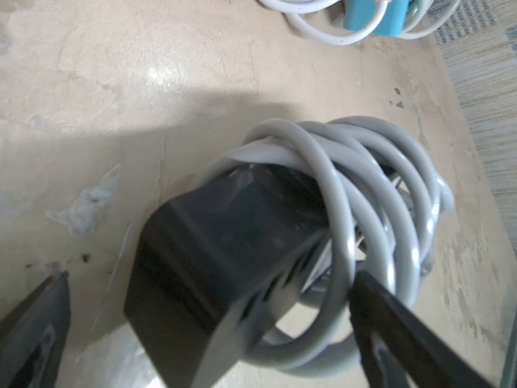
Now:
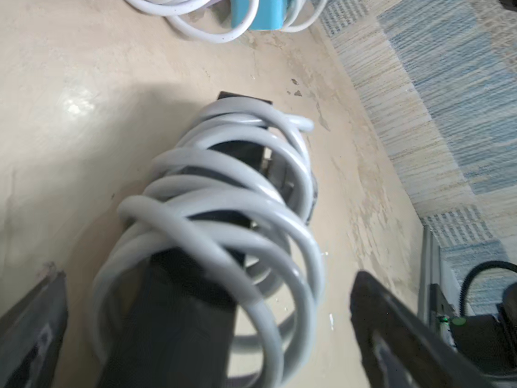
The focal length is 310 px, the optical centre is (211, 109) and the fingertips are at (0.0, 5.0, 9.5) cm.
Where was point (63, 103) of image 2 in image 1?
[201, 86]
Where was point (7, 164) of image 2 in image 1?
[161, 132]
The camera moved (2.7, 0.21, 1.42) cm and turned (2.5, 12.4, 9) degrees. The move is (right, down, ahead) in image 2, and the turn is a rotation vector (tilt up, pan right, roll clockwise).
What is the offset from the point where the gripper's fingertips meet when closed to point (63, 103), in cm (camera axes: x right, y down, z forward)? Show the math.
Match in image 1: (201, 86)
Lens distortion: small
With the camera's turn undone = (201, 86) rotated by (-2.5, -12.4, -9) degrees = (130, 106)
Parallax in x = 130 - 63 = 67 px
Pixels from centre = 130 - 211 = -81 px
Depth = (focal length * move right - pixels from centre * move ahead) / parallax = (310 * 2.7 - (-81) * 1.42) / 67 = (837 - (-115.02)) / 67 = 952.02 / 67 = 14.2 cm
Right of the camera = (x - centre x) * depth / focal length = (63 - 211) * 14.2 / 310 = -6.8 cm
Down from the camera = (y - centre y) * depth / focal length = (103 - 109) * 14.2 / 310 = -0.3 cm
From the fingertips = (right, down, depth) - fingertips = (-6.8, -0.3, 14.2) - (0.0, 5.0, 9.5) = (-6.8, -5.3, 4.7) cm
Between the fingers? no
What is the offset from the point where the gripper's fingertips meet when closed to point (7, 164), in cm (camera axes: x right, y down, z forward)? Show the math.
Match in image 1: (161, 132)
Lens distortion: small
With the camera's turn undone = (161, 132) rotated by (-2.5, -12.4, -9) degrees = (94, 161)
Parallax in x = 94 - 7 = 87 px
Pixels from centre = 94 - 211 = -117 px
Depth = (focal length * move right - pixels from centre * move ahead) / parallax = (310 * 2.7 - (-117) * 1.42) / 87 = (837 - (-166.14)) / 87 = 1003.14 / 87 = 11.5 cm
Right of the camera = (x - centre x) * depth / focal length = (7 - 211) * 11.5 / 310 = -7.6 cm
Down from the camera = (y - centre y) * depth / focal length = (164 - 109) * 11.5 / 310 = 2.0 cm
From the fingertips = (right, down, depth) - fingertips = (-7.6, 2.0, 11.5) - (0.0, 5.0, 9.5) = (-7.6, -3.0, 2.0) cm
Between the fingers? no
